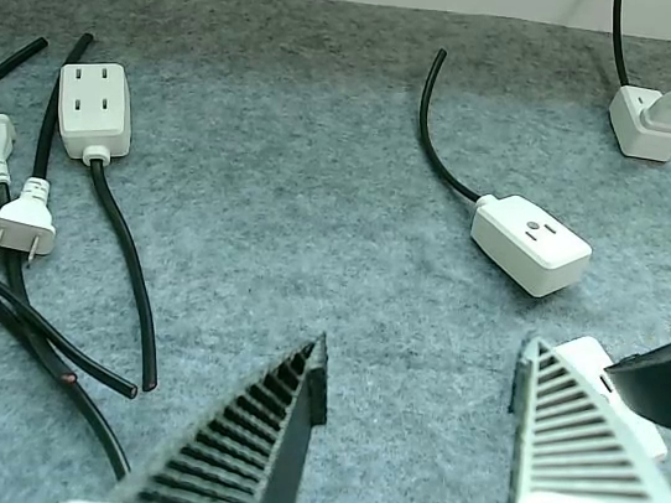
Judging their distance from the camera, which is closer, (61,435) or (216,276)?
(61,435)

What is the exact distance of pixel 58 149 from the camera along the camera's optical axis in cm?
27.8

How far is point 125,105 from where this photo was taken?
0.279 m

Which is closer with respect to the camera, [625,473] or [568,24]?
[625,473]

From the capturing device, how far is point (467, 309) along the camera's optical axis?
24.1cm

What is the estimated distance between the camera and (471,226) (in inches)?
10.86

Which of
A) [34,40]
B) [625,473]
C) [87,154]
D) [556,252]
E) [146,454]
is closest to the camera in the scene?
[625,473]

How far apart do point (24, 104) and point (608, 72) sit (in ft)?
1.208

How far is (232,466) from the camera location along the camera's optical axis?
0.092 metres

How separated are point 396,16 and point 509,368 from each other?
11.18 inches

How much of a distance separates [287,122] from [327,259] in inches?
3.95

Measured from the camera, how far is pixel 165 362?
0.209 meters

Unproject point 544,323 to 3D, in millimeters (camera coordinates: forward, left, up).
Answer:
(240, -91, -32)

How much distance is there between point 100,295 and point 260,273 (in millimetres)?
63

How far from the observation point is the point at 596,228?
28.5cm

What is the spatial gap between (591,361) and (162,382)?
0.157m

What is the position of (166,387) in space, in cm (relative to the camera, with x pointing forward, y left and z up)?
(20.3, 6.1, -4.9)

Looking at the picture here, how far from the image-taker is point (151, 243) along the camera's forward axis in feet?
0.805

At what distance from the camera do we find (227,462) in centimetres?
9.2

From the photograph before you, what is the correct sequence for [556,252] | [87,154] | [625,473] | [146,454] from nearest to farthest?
[625,473] < [146,454] < [556,252] < [87,154]

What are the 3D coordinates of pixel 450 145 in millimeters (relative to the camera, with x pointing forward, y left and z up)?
(317, -65, 60)

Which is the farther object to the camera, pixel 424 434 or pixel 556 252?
pixel 556 252

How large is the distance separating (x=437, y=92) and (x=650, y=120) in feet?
0.406
